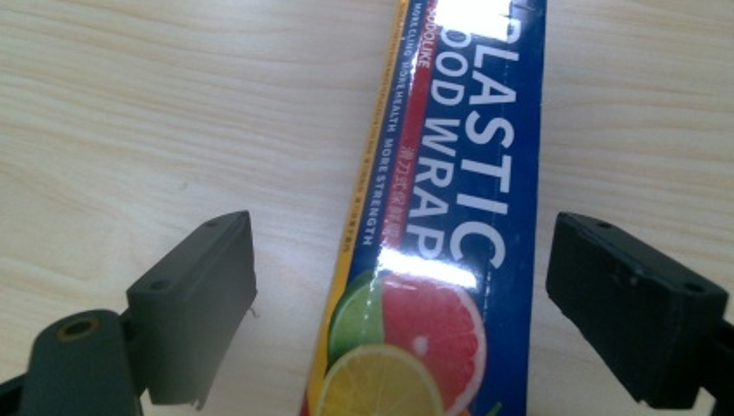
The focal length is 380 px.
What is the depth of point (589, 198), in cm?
15.3
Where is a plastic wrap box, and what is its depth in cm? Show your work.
Pixel: (449, 200)
Opposite edges: (350, 203), (535, 214)
Apparent size = √((535 − 350)² + (214 − 203)²) = 185 px
Physical size ≈ 4.8 cm
Depth = focal length × physical size ÷ apparent size = 380 × 4.8 ÷ 185 = 9.9 cm
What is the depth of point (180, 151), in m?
0.170
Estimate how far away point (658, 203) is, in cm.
15.1
